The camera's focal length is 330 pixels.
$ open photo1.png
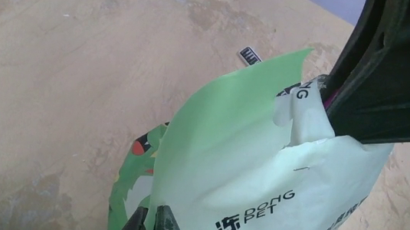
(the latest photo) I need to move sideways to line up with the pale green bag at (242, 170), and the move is 0.042m right.
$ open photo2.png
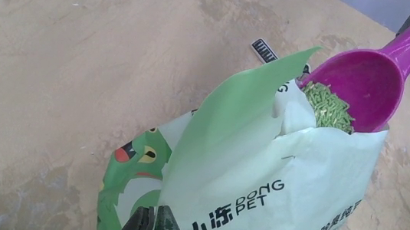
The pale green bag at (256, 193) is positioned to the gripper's right.
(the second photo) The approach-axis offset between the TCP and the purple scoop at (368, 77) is 0.110m.
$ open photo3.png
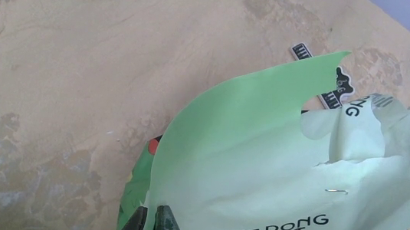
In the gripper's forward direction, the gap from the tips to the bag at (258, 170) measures 0.018m.
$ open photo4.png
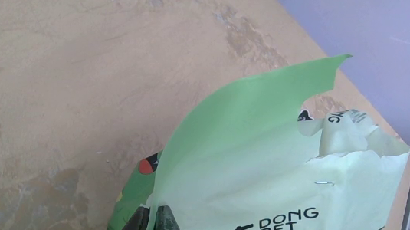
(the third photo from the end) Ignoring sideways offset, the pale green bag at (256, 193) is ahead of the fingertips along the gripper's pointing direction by 0.027m.
